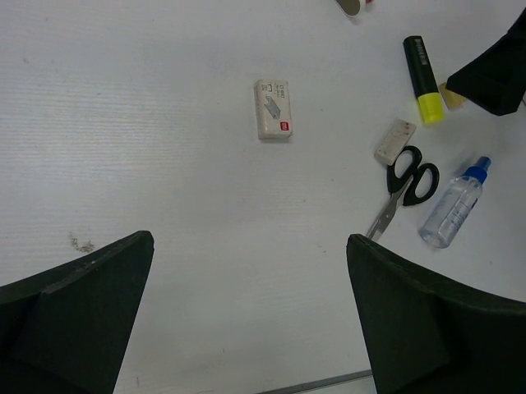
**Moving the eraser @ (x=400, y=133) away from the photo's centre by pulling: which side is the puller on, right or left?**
right

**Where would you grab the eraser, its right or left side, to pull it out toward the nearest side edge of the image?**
right

